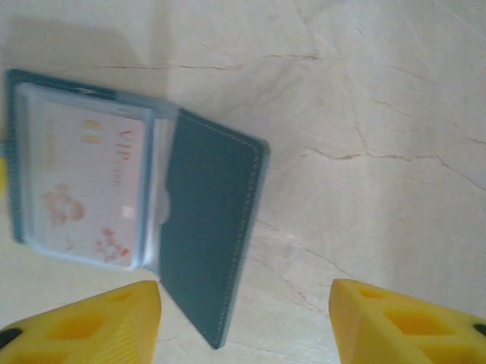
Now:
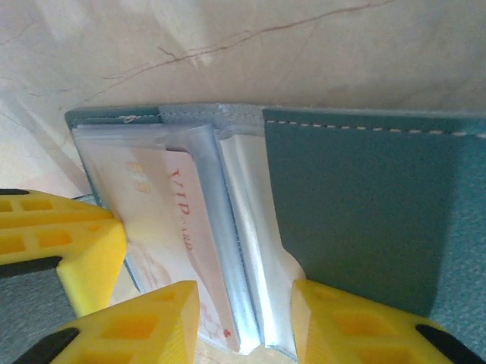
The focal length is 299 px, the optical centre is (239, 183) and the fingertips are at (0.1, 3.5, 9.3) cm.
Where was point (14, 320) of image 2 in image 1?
out of view
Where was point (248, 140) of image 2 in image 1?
[168, 123]
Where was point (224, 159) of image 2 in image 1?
[154, 131]
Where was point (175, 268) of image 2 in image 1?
[94, 200]
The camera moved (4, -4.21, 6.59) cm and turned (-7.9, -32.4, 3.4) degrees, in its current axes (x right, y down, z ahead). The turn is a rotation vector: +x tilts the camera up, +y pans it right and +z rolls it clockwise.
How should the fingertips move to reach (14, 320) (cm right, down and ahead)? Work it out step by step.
Match in image 1: out of view, so can't triangulate
Depth by eye ~ 8.2 cm
Right of the camera = (x - centre x) * depth / focal length = (14 - 239) * 8.2 / 299 = -6.2 cm
Down from the camera = (y - centre y) * depth / focal length = (320 - 183) * 8.2 / 299 = 3.8 cm
From the fingertips = (right, down, depth) - fingertips = (-6.2, 3.8, 8.2) - (0.1, 3.5, 9.3) = (-6.3, 0.3, -1.1) cm
Between the fingers? no
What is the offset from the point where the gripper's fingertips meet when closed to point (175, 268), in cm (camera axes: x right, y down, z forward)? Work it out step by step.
Match in image 1: (94, 200)
Lens distortion: small
Corrected for the turn = (94, 200) rotated by (7.9, 32.4, -3.4) degrees = (273, 161)
Disparity in y = 161 - 268 = -107 px
Pixels from centre = 161 - 183 = -22 px
Depth = (focal length * move down - pixels from centre * move ahead) / disparity = (299 * (-4.21) - (-22) * 6.59) / (-107) = (-1258.79 - (-144.98)) / (-107) = -1113.81 / (-107) = 10.4 cm
Right of the camera = (x - centre x) * depth / focal length = (175 - 239) * 10.4 / 299 = -2.2 cm
Down from the camera = (y - centre y) * depth / focal length = (268 - 183) * 10.4 / 299 = 3.0 cm
From the fingertips = (right, down, depth) - fingertips = (-2.2, 3.0, 10.4) - (0.1, 3.5, 9.3) = (-2.3, -0.5, 1.1) cm
Between the fingers? maybe
